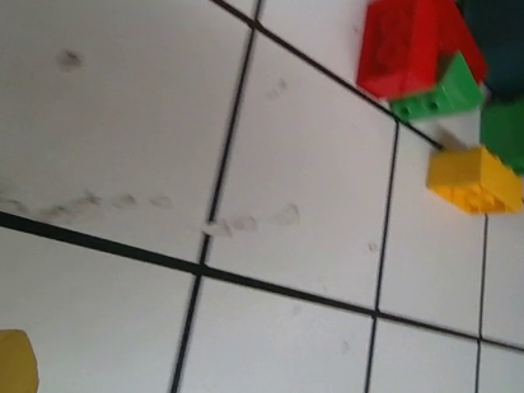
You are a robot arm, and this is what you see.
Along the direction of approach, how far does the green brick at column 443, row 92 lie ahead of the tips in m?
0.162
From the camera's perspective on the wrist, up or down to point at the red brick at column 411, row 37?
up
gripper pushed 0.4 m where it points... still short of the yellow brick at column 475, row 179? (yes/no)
No.
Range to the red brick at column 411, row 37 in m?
0.227
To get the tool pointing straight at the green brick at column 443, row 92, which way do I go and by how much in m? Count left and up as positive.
(-0.077, 0.001)
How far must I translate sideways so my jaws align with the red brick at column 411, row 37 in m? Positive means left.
-0.059
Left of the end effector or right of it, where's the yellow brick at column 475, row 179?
right
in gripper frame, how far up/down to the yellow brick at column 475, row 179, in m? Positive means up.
-0.044
